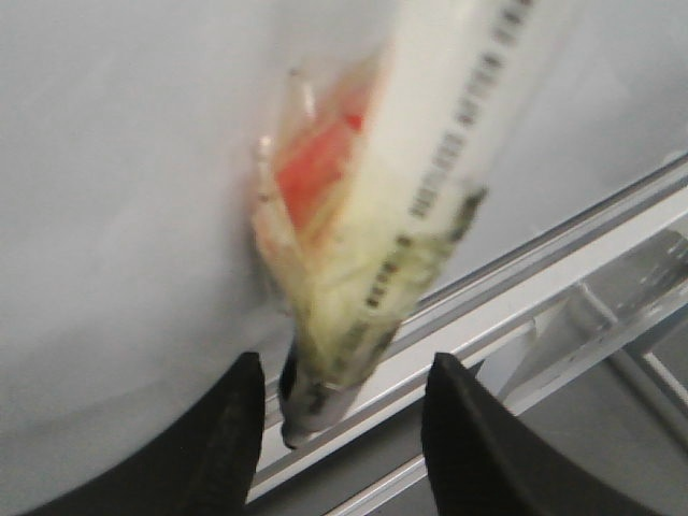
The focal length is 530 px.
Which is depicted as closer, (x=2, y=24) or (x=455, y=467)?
(x=2, y=24)

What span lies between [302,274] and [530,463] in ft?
0.174

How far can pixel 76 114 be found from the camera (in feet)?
0.254

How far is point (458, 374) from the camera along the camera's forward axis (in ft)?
0.328

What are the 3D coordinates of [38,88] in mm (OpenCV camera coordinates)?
(-41, -20, 72)

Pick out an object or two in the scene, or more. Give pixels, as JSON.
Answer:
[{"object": "rail", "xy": [506, 312]}]

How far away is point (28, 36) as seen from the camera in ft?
0.221

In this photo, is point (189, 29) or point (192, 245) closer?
point (189, 29)

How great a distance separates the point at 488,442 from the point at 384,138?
5.2cm

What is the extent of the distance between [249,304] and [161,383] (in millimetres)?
33

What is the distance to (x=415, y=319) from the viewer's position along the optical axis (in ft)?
0.750

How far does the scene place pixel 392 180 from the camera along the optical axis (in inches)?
3.81

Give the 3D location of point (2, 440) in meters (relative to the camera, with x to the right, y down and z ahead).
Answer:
(-0.080, 0.047, 0.125)

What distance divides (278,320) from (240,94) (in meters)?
0.075

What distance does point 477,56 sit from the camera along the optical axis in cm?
8.9

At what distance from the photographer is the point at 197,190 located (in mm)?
99

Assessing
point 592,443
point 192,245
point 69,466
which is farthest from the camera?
point 592,443

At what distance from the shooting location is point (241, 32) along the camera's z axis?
0.081 metres
